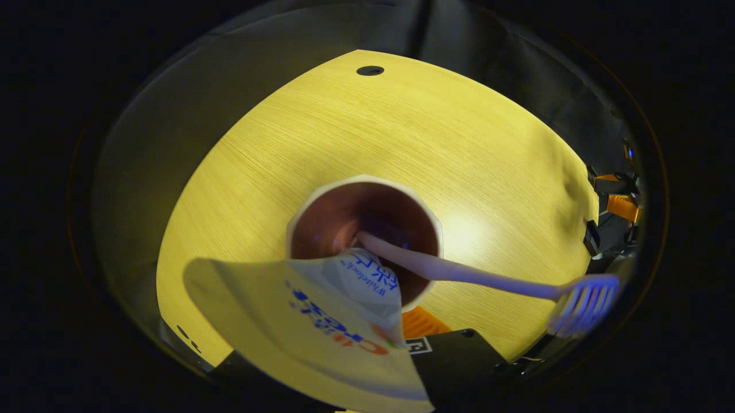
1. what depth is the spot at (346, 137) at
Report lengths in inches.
8.4 inches.
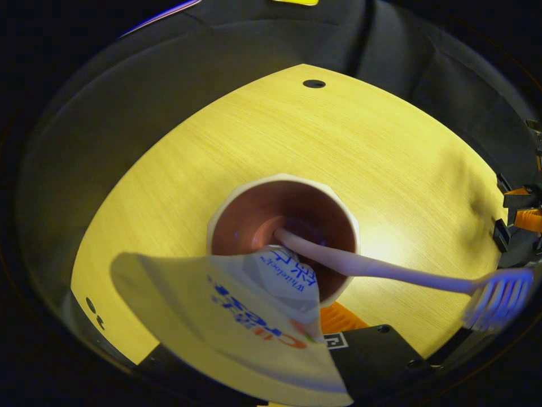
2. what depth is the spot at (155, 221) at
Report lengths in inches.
9.3 inches.
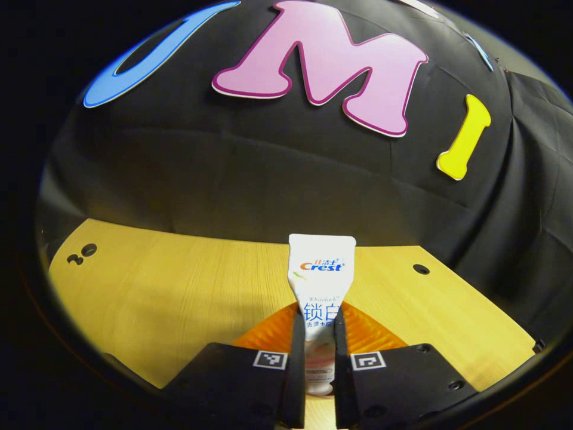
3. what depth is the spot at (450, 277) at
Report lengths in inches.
14.5 inches.
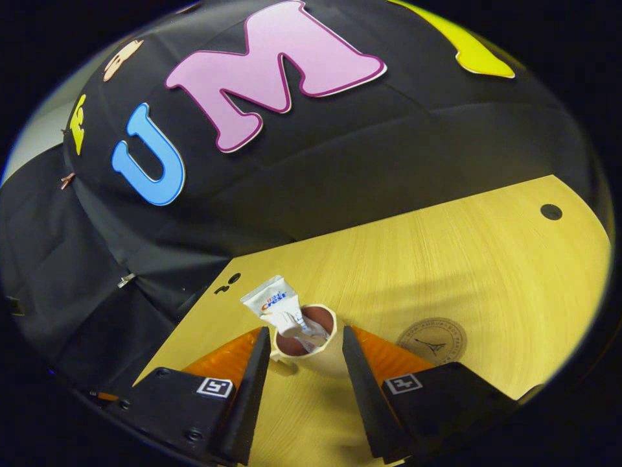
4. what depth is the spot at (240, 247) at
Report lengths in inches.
26.1 inches.
